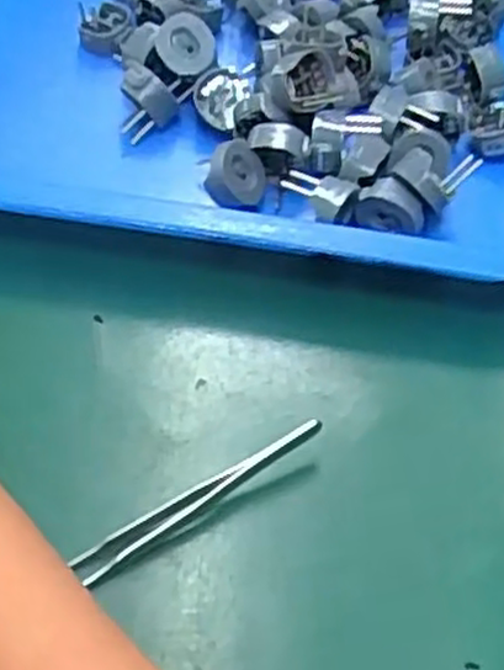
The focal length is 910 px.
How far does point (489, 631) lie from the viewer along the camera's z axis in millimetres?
286

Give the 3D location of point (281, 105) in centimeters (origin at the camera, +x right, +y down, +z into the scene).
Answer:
(1.3, -10.0, 39.9)

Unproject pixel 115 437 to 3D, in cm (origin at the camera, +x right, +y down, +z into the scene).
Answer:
(-5.0, 3.8, 32.7)

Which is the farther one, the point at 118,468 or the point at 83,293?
the point at 83,293

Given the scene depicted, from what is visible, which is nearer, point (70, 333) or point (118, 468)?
point (118, 468)

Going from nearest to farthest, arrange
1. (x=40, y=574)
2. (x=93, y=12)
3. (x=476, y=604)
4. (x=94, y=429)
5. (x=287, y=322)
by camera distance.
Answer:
(x=40, y=574) < (x=476, y=604) < (x=94, y=429) < (x=287, y=322) < (x=93, y=12)

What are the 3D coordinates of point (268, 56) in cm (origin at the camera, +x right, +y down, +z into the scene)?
(0.7, -13.0, 42.8)

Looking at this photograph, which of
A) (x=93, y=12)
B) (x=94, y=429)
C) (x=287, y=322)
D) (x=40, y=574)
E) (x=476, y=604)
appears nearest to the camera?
(x=40, y=574)

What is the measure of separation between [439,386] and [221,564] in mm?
110

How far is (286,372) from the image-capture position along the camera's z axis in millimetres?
350

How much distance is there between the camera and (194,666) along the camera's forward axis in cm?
28.1

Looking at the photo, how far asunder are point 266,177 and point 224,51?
0.11 meters

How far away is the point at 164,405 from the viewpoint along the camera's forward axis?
0.34 m

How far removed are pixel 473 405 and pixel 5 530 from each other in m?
0.18

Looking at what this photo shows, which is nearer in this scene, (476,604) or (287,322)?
(476,604)

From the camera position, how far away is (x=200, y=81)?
0.42 metres

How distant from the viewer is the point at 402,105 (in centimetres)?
40.2

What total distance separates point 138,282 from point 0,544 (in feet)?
0.48

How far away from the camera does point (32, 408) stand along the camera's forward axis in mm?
333

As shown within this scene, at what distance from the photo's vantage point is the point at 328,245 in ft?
1.13

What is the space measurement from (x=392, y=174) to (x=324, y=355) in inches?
3.21

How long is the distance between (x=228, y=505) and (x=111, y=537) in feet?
0.14

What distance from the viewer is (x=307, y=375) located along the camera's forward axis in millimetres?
350
